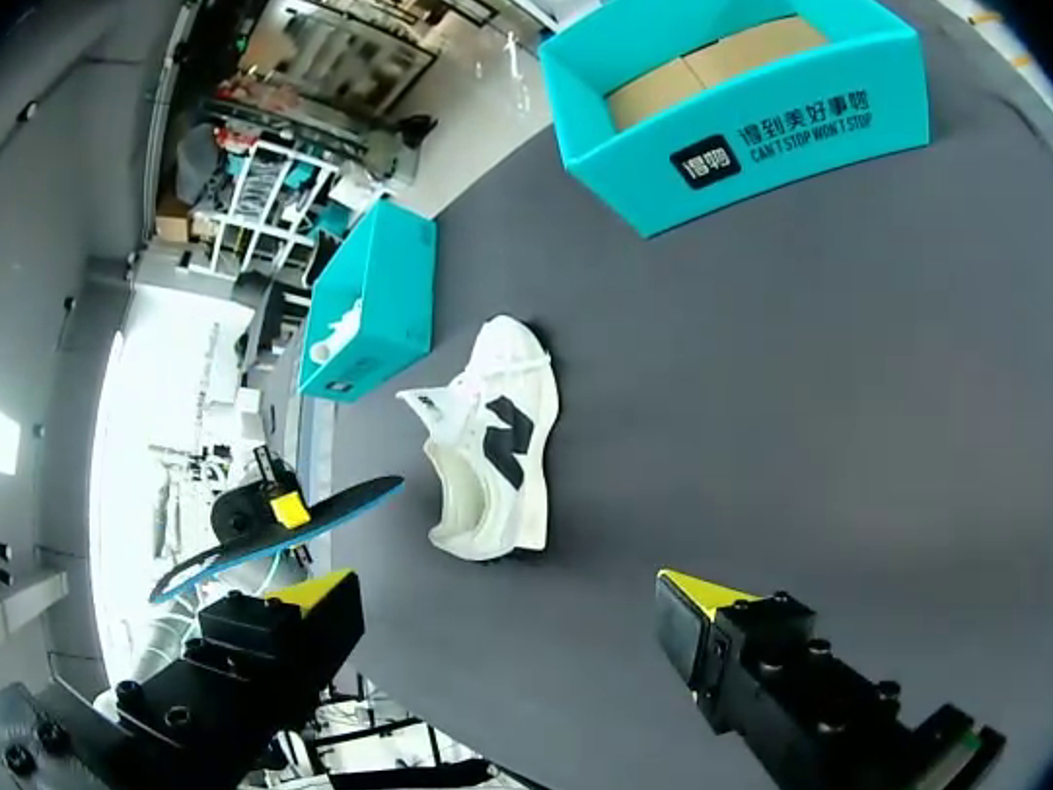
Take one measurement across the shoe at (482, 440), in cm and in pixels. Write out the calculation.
Actual size: about 14.3 cm
Edge pixels: (426, 453), (552, 425)
Size in the image = sqrt((552 - 426)^2 + (453 - 425)^2) = 129 px
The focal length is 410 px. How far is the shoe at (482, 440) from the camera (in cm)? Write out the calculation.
Depth = focal length * actual size / size in the image = 410 * 14.3 / 129 = 45.4 cm
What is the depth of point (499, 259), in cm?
58.4
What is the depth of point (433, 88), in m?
3.189
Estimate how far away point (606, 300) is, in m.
0.431
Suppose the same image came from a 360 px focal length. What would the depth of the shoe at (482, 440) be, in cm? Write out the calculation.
Depth = focal length * actual size / size in the image = 360 * 14.3 / 129 = 39.9 cm
